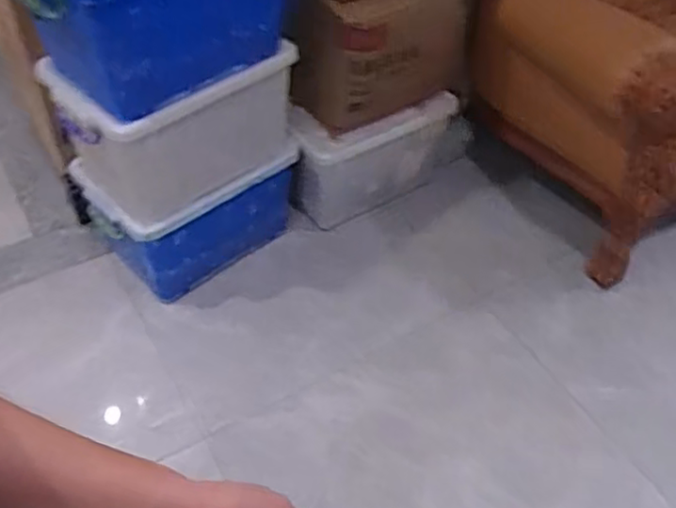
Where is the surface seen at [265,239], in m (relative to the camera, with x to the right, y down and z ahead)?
(-0.194, -0.038, 1.813)

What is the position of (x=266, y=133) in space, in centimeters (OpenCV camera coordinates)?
(-16.3, -27.7, 156.7)

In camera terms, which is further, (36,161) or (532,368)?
(36,161)

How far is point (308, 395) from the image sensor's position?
1.55 meters

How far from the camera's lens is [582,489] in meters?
1.44

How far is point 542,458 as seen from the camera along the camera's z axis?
59.31 inches

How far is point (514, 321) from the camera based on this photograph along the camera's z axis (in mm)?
1729

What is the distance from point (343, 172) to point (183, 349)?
596 mm

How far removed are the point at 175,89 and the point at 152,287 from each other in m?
0.61

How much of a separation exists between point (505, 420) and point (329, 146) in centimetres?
77.2

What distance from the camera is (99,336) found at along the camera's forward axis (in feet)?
5.68

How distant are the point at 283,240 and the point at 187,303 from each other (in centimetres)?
30.3

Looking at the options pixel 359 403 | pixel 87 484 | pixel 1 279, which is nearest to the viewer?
pixel 87 484

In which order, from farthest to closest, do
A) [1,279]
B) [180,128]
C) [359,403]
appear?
[1,279], [359,403], [180,128]

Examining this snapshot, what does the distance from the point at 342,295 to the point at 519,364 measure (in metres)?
0.47

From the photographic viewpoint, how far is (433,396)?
1.59 meters

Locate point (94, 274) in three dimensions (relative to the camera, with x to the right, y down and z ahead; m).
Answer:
(-0.635, 0.054, 1.778)

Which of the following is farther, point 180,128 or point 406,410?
point 406,410

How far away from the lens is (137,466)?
1.481 feet

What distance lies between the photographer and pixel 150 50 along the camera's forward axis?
125.0 centimetres

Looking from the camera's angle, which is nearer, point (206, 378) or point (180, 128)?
point (180, 128)

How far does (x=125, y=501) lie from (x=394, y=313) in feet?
4.41

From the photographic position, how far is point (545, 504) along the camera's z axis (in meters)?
1.42
